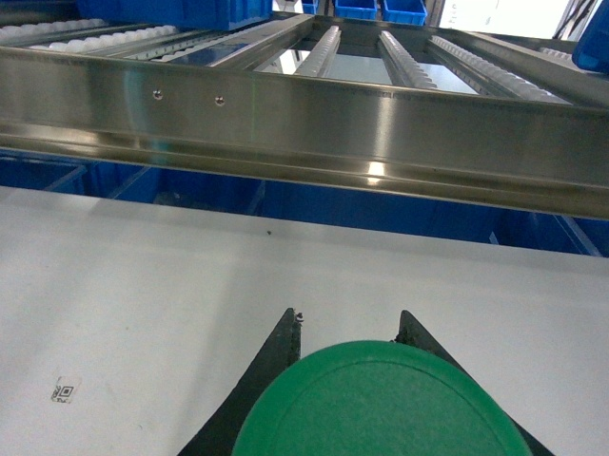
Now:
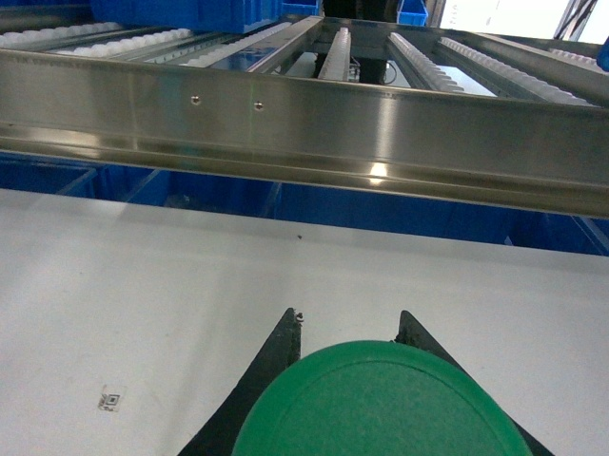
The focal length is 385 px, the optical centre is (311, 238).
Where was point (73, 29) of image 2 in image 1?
[56, 25]
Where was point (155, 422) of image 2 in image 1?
[107, 413]
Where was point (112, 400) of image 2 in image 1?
[66, 392]
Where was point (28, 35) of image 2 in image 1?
[7, 30]
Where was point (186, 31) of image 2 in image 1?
[171, 28]
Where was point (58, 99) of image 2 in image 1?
[22, 92]
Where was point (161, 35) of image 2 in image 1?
[144, 32]
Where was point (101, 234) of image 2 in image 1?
[71, 228]
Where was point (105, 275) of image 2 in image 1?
[71, 269]
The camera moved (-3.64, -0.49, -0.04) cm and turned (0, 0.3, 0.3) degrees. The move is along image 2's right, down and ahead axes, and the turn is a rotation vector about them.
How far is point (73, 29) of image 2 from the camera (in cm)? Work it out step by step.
Same point in image 1: (56, 25)
Lens distortion: small
With the camera's turn undone = (56, 25) rotated by (0, -0.3, -0.3) degrees = (52, 26)
Shift in x = 52 - 73 = -21 px
Pixels from centre = 52 - 311 = -259 px
Depth = (focal length * move right - pixels from centre * move ahead) / shift = (385 * (-3.64) - (-259) * (-0.04)) / (-21) = (-1401.4 - 10.36) / (-21) = -1411.76 / (-21) = 67.2 cm
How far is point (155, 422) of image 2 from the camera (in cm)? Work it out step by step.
Same point in image 1: (107, 413)
Lens distortion: small
With the camera's turn undone = (107, 413) rotated by (0, -0.3, -0.3) degrees = (105, 415)
Shift in x = 105 - 155 = -50 px
Pixels from centre = 105 - 311 = -206 px
Depth = (focal length * move right - pixels from centre * move ahead) / shift = (385 * (-3.64) - (-206) * (-0.04)) / (-50) = (-1401.4 - 8.24) / (-50) = -1409.64 / (-50) = 28.2 cm
